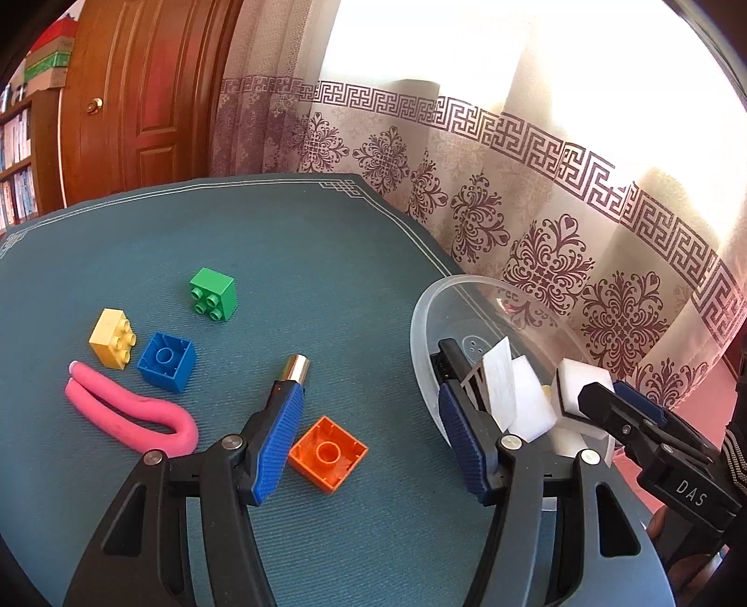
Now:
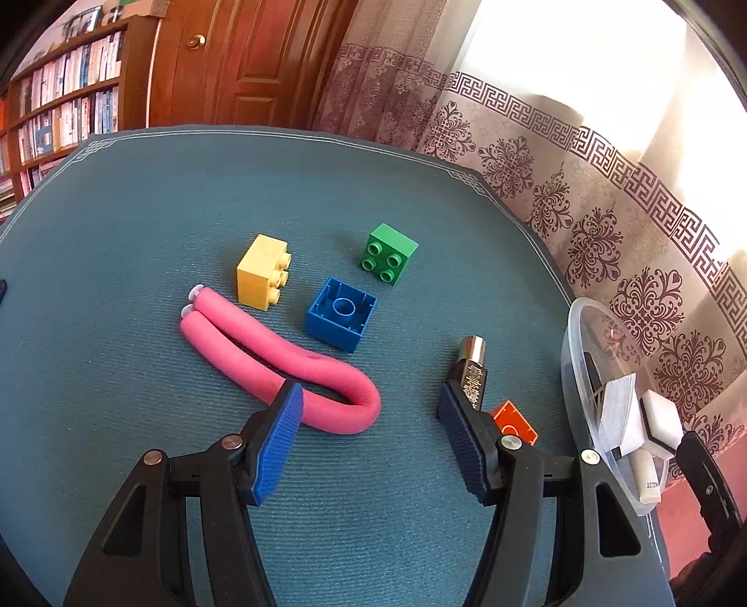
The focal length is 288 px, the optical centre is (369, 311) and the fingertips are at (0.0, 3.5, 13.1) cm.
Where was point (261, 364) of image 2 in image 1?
[114, 413]
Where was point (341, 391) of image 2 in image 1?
[167, 425]
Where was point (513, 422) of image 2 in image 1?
[333, 437]
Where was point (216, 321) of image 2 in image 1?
[86, 386]
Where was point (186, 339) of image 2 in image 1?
[72, 403]
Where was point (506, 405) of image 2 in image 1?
[321, 420]
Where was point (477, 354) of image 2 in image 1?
[298, 372]
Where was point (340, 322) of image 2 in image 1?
[158, 370]
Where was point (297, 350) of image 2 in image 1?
[134, 397]
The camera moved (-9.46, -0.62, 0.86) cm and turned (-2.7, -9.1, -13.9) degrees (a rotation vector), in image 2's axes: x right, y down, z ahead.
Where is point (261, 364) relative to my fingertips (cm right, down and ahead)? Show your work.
In image 1: (114, 413)
Lens distortion: too large to triangulate
Depth ≈ 13.1 cm
Right of the camera ≈ -5.2 cm
Down from the camera ≈ 2.6 cm
From the fingertips = (right, down, depth) - fingertips = (-5.2, 2.6, 13.1) - (0.0, 3.5, 13.1) = (-5.2, -0.9, 0.0) cm
Between the fingers? no
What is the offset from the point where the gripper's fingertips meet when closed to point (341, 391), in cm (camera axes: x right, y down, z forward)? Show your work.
In image 1: (167, 425)
Lens distortion: too large to triangulate
Depth ≈ 14.1 cm
Right of the camera = (x - centre x) × depth / focal length = (341 - 369) × 14.1 / 288 = -1.4 cm
Down from the camera = (y - centre y) × depth / focal length = (391 - 311) × 14.1 / 288 = 3.9 cm
From the fingertips = (right, down, depth) - fingertips = (-1.4, 3.9, 14.1) - (0.0, 3.5, 13.1) = (-1.4, 0.4, 1.0) cm
Between the fingers? maybe
